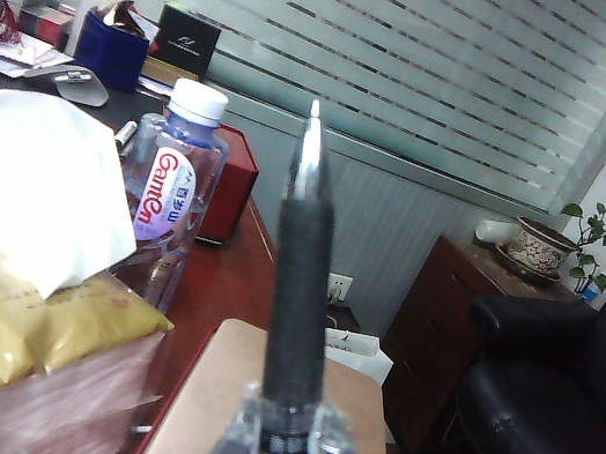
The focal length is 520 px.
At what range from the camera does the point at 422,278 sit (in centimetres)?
166.8

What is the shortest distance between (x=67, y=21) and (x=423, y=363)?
4.072 feet

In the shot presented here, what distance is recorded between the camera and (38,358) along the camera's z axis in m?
0.206

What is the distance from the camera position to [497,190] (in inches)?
67.81

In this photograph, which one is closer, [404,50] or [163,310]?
[163,310]

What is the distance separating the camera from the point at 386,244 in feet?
5.482

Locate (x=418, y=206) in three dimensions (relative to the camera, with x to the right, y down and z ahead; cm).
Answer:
(36.5, -6.6, 164.3)

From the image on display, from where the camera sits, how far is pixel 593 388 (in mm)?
1220

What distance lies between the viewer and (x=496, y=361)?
1.178 m

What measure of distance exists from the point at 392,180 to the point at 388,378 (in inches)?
24.55

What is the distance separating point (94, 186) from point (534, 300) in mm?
1215

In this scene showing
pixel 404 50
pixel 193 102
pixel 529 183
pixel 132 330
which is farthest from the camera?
pixel 529 183

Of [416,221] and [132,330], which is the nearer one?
[132,330]

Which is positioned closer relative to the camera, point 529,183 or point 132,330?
point 132,330

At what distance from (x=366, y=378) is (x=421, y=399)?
1303 millimetres

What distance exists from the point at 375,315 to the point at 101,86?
3.840 feet

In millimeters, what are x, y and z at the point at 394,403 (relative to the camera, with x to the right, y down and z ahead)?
(277, 532, 1582)

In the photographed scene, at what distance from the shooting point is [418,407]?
1484 mm

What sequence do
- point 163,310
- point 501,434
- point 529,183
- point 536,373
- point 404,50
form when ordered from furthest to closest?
point 529,183, point 404,50, point 536,373, point 501,434, point 163,310

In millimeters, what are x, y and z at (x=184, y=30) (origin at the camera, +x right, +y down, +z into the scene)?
(-268, -447, 1204)

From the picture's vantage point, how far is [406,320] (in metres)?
1.670

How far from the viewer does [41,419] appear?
21.7 centimetres

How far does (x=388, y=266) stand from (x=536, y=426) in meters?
0.772
